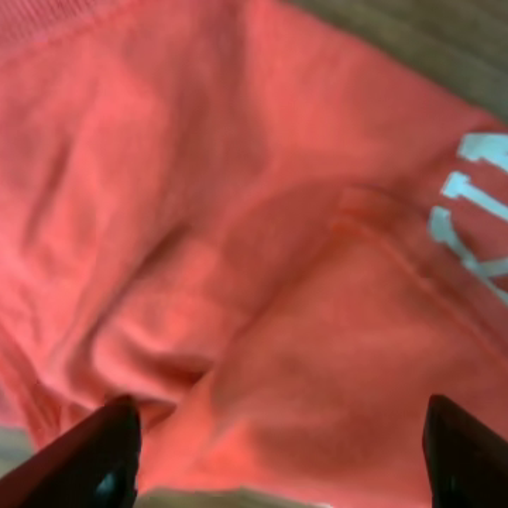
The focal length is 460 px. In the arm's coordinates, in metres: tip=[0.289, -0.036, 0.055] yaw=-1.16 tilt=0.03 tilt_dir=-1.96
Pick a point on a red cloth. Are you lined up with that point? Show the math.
Red cloth: pixel (230, 232)
Where the gripper would land: (279, 262)
Offset right in the image ~ -0.016 m
Offset up in the image ~ 0.011 m
Image right, in the arm's axes = (cos(yaw), sin(yaw)) = (cos(-1.16), sin(-1.16)) = (0.399, -0.917)
Image up, in the arm's axes = (-sin(yaw), cos(yaw)) = (0.917, 0.399)
Move = offset right * image right + offset up * image up = -0.016 * (0.399, -0.917) + 0.011 * (0.917, 0.399) = (0.004, 0.019) m
Goal = tip + move = (0.289, -0.036) + (0.004, 0.019) = (0.293, -0.017) m
Distance to move = sqrt(0.004**2 + 0.019**2) = 0.019 m
Lined up (within 0.02 m)? 0.019 < 0.02, so yes
